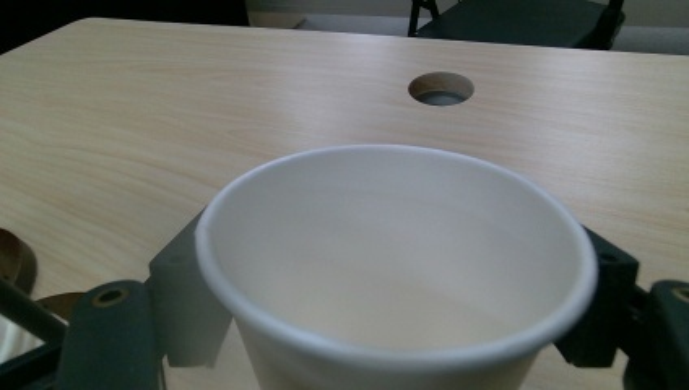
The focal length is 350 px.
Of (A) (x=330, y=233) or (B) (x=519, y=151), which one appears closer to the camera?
(A) (x=330, y=233)

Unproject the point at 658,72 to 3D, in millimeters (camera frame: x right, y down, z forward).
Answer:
(229, -89, 255)

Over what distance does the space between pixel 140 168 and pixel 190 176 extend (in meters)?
0.04

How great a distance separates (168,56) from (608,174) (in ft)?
1.33

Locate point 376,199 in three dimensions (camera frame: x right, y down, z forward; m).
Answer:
(0.009, 0.001, 0.103)

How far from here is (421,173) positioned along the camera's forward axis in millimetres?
100

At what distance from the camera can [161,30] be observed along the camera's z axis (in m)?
0.44

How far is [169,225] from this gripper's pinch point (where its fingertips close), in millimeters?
147

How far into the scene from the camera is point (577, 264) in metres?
0.07

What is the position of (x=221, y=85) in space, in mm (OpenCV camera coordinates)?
(-110, -98, 316)

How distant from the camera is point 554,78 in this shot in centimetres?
26.4

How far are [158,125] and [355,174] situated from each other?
241mm

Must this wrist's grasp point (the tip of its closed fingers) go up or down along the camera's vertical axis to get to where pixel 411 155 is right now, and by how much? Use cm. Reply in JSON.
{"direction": "up", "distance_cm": 1.8}

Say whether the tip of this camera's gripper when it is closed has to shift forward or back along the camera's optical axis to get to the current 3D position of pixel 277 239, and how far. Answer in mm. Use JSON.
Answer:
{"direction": "back", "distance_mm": 21}

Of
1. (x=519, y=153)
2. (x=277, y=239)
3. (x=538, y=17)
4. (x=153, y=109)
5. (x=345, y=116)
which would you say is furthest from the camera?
(x=538, y=17)

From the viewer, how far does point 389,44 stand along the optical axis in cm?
33.3

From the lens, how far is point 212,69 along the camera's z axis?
1.119ft

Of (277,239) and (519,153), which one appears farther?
(519,153)

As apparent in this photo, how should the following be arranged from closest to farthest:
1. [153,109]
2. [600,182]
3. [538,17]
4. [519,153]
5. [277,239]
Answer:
[277,239]
[600,182]
[519,153]
[153,109]
[538,17]

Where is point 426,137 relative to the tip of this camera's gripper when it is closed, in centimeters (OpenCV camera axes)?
(4.6, -4.4, 12.2)

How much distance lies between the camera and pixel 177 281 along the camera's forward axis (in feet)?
0.22

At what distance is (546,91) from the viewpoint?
0.25 metres

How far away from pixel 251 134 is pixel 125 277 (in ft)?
0.41

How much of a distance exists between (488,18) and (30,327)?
1.00 metres

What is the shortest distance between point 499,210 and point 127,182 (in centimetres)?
23.9

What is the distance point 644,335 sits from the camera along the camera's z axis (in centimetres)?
6.4
